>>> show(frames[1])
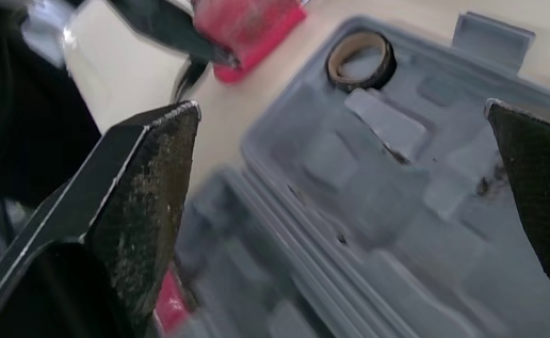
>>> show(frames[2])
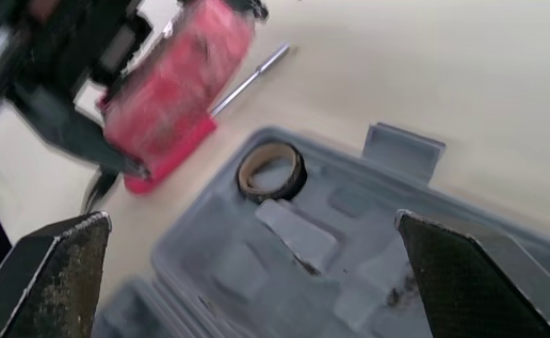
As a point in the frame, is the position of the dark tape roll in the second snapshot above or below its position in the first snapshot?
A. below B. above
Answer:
A. below
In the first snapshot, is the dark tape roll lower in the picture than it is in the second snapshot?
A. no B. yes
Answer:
A. no
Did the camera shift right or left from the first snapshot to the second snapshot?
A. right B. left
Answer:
A. right
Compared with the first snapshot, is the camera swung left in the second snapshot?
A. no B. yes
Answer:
A. no
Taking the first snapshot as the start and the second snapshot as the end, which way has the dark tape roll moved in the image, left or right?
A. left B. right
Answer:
A. left
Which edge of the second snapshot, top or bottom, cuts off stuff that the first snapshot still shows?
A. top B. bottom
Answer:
B. bottom
